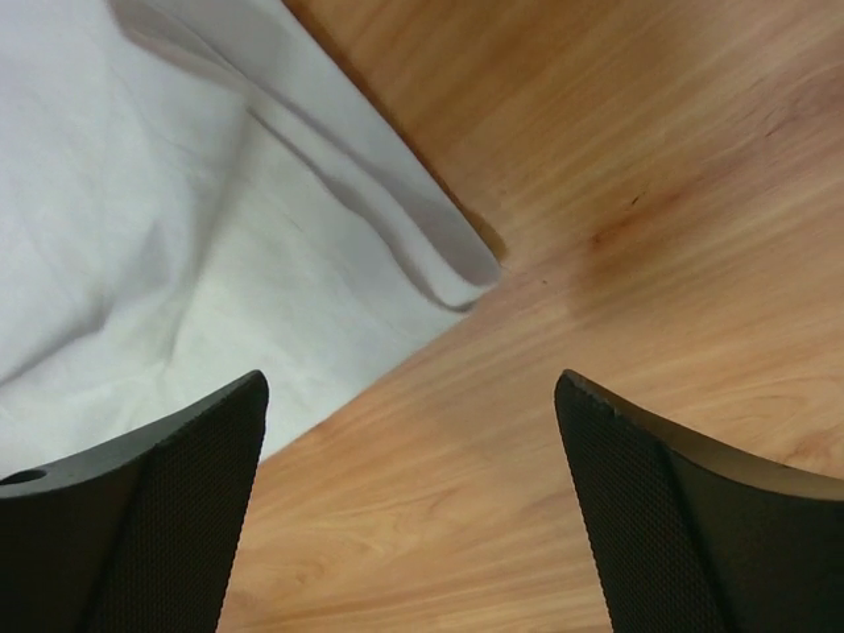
- Which side of the fingers is the cloth at (218, 216) on, and how far over? Roughly is fine. Write numbers in words.
- Seven centimetres left.
- How far must you still advance to be level with the cloth at (218, 216)? Roughly is fine. Write numbers in words.
- Six centimetres.
